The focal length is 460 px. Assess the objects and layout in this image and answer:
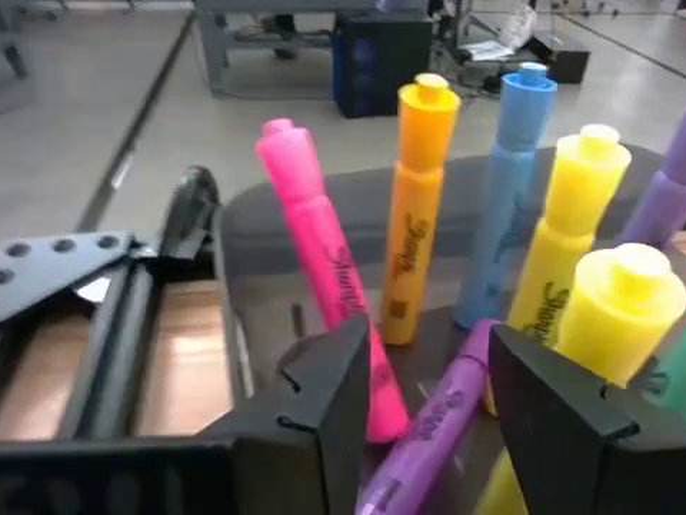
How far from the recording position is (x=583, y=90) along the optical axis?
113.89 inches

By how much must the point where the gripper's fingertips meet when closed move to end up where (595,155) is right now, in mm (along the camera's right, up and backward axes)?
(44, 47, -7)

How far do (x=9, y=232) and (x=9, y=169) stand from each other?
1.668 feet

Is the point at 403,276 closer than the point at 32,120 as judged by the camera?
Yes

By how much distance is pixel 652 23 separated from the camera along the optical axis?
14.058ft

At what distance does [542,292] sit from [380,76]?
7.976 ft

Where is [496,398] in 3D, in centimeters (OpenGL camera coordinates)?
(3.3, -3.0, -9.6)

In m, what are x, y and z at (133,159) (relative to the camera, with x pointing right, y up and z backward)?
(-0.927, 0.437, -2.168)

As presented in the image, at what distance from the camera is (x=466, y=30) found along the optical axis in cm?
322.3

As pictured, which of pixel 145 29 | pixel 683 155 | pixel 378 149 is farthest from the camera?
pixel 145 29

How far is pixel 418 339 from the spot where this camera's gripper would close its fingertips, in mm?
110

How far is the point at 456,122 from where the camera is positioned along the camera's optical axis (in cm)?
246.1

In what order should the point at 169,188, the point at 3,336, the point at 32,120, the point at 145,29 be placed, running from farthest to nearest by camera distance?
the point at 145,29 → the point at 32,120 → the point at 169,188 → the point at 3,336

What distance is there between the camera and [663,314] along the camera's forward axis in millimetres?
72

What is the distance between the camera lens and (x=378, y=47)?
228.0cm

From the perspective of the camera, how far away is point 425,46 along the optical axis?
230.7cm

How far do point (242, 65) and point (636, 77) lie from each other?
2.751 metres

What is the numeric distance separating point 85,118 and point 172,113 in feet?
1.384

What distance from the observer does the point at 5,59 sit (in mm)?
3099

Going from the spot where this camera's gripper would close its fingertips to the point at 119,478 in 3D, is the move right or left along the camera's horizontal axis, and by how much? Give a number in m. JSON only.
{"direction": "left", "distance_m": 0.039}

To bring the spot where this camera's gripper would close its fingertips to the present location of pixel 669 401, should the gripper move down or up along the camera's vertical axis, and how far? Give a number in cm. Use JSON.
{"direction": "down", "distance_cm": 1.8}

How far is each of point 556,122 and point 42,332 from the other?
9.104 feet

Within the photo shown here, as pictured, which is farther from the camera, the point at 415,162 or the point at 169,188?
the point at 169,188

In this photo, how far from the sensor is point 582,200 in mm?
119

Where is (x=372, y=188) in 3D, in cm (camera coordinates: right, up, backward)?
(1.3, 2.9, -19.5)

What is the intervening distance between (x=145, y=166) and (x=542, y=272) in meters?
2.213

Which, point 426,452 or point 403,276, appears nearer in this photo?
point 426,452
